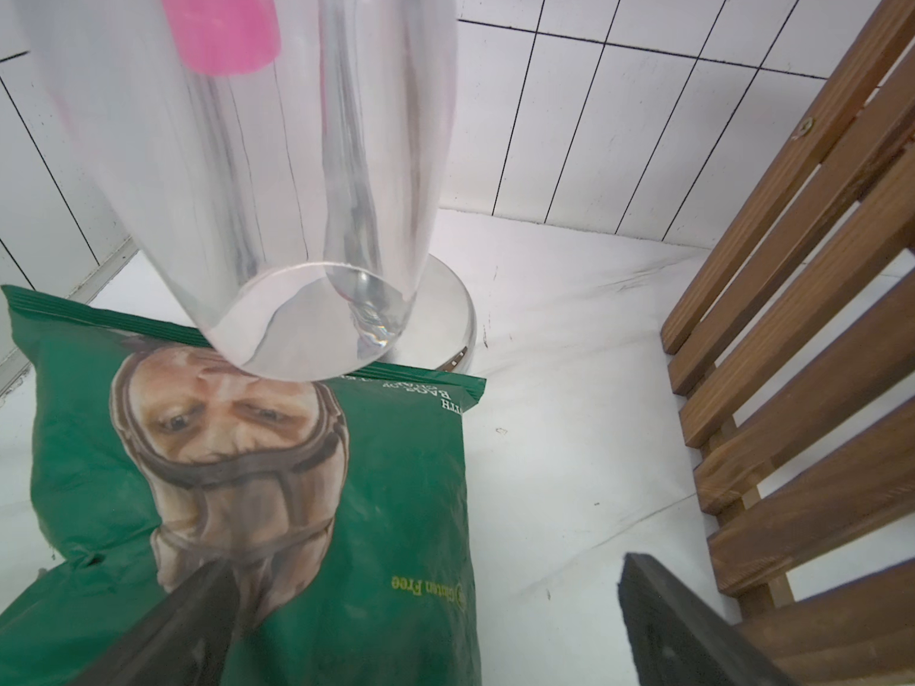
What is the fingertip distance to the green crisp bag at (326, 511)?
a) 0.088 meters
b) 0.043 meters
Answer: b
